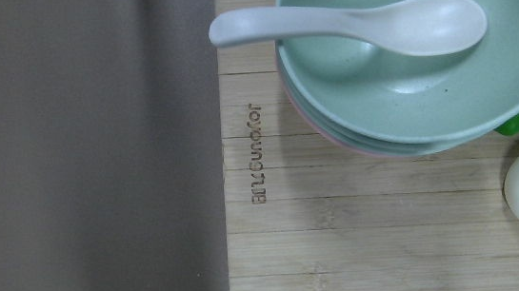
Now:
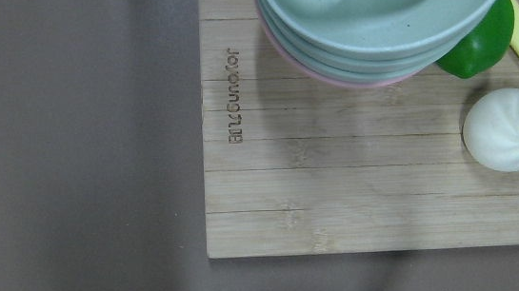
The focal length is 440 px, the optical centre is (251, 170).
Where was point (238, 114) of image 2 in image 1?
[261, 173]
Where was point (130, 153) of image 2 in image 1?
[150, 213]
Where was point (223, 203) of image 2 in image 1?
[247, 266]
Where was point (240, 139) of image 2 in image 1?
[264, 199]
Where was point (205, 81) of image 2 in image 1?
[226, 139]
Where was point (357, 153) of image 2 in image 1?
[389, 212]
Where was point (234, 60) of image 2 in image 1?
[256, 116]
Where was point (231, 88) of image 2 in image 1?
[254, 146]
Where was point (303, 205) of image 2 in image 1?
[331, 268]
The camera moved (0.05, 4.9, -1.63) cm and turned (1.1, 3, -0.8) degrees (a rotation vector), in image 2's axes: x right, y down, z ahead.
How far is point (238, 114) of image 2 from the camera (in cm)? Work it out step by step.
Match in image 1: (261, 173)
Lens distortion: small
Without the rotation = (261, 173) rotated by (-1.1, -3, 0.8) degrees = (238, 181)
Disparity in y = 181 - 114 = 67 px
Pixels from centre = 181 - 170 = 11 px
Depth = (focal length × move down - pixels from centre × move ahead) / disparity = (440 × 4.9 - 11 × (-1.63)) / 67 = (2156 - (-17.93)) / 67 = 2173.93 / 67 = 32.4 cm
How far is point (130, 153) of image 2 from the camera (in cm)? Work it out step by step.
Match in image 1: (150, 213)
Lens distortion: small
Without the rotation = (150, 213) rotated by (-1.1, -3, 0.8) degrees = (125, 221)
Disparity in y = 221 - 153 = 68 px
Pixels from centre = 221 - 170 = 51 px
Depth = (focal length × move down - pixels from centre × move ahead) / disparity = (440 × 4.9 - 51 × (-1.63)) / 68 = (2156 - (-83.13)) / 68 = 2239.13 / 68 = 32.9 cm
